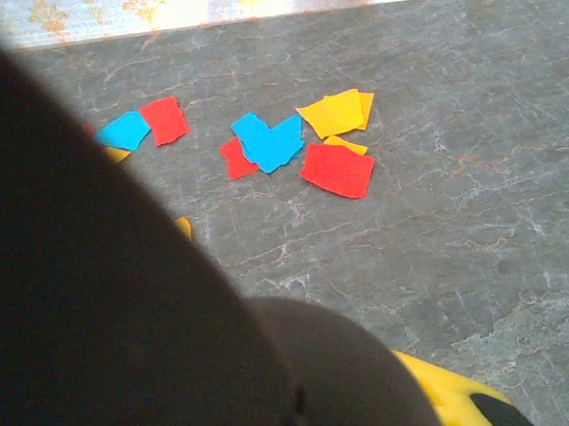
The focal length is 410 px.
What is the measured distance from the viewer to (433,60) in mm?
430

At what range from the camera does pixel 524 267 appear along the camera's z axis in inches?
11.67

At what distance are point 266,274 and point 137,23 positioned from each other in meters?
0.42

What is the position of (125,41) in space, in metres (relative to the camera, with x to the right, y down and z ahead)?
(-0.219, -0.235, 0.538)

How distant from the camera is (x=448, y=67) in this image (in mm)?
420

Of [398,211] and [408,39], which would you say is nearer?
[398,211]

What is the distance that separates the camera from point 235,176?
380mm

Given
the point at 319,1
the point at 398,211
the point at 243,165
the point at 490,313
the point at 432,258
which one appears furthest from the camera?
the point at 319,1

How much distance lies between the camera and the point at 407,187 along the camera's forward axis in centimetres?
34.8

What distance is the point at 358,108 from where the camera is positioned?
1.315 feet

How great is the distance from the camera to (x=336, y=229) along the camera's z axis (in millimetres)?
335

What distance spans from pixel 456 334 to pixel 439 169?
0.465ft

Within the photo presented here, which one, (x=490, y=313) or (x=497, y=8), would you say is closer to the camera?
(x=490, y=313)

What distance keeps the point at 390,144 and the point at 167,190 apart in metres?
0.21

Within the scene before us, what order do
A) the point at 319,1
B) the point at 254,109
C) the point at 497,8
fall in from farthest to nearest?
the point at 319,1, the point at 497,8, the point at 254,109

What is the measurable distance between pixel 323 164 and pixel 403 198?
0.08m

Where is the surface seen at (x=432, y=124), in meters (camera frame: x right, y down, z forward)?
(0.139, -0.083, 0.381)

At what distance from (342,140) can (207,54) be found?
0.743 ft

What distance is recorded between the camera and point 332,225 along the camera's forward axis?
1.107 feet

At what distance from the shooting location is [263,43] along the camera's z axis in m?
0.49

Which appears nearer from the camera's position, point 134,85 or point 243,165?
point 243,165

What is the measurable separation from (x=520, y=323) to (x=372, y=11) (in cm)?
39.3

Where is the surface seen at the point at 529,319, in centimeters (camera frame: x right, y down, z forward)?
(16.3, 7.1, 27.7)
